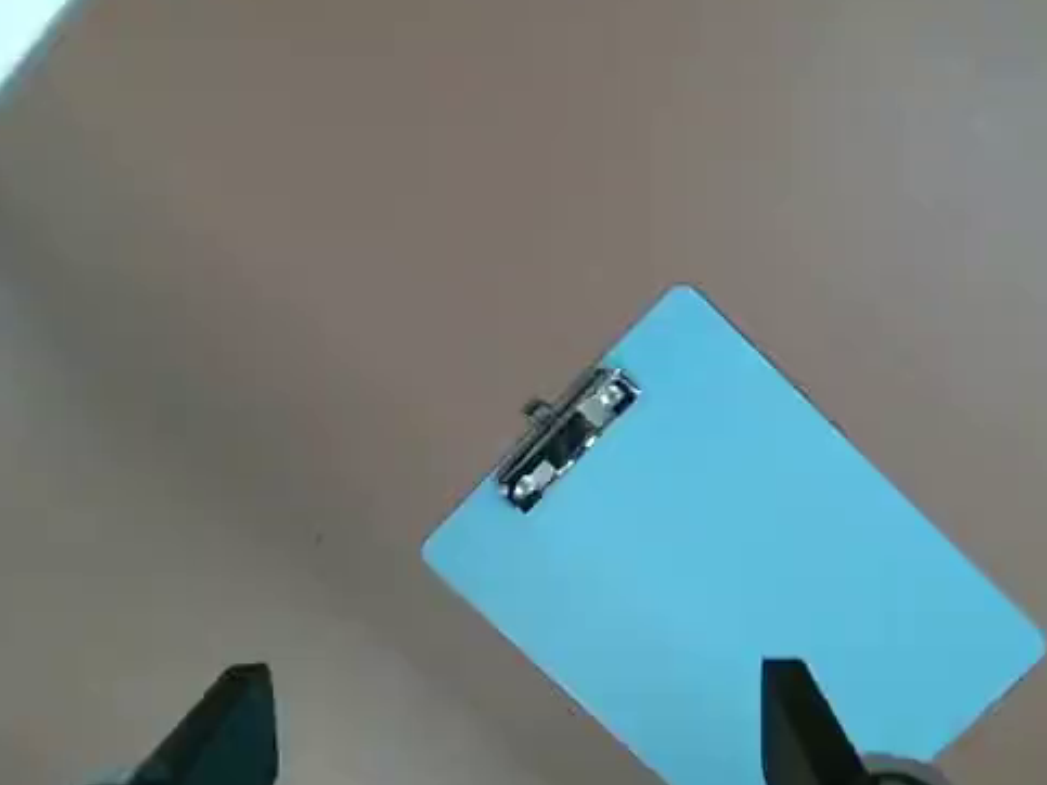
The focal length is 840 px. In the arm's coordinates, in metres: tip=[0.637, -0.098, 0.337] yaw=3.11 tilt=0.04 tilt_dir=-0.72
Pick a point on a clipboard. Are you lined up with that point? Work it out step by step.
Clipboard: at (764, 543)
Going straight down, the gripper lands at: (578, 417)
Error right in the picture ≈ 0.108 m
Error up in the picture ≈ -0.076 m
Picture right, in the arm's axes = (cos(yaw), sin(yaw)) = (cos(3.11), sin(3.11)) = (-1.000, 0.032)
Picture up, in the arm's axes = (-sin(yaw), cos(yaw)) = (-0.032, -1.000)
Move = error right × picture right + error up × picture up = 0.108 × (-1.000, 0.032) + (-0.076) × (-0.032, -1.000) = (-0.106, 0.079) m
New position = tip + move = (0.637, -0.098) + (-0.106, 0.079) = (0.531, -0.019) m
Length of the move = √((-0.106)² + 0.079²) = 0.132 m
Lined up (within 0.02 m)? 0.132 ≥ 0.02, so no
